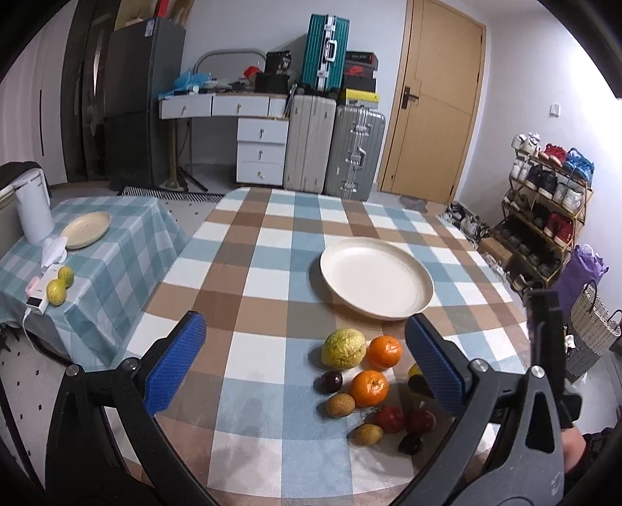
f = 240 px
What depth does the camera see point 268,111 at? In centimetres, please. Approximately 142.8 centimetres
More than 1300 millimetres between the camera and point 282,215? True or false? False
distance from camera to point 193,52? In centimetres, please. Approximately 142.3 centimetres
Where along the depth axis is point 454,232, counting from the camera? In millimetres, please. Approximately 622 millimetres
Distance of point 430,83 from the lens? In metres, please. Approximately 1.639 metres
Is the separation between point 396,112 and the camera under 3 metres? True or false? True
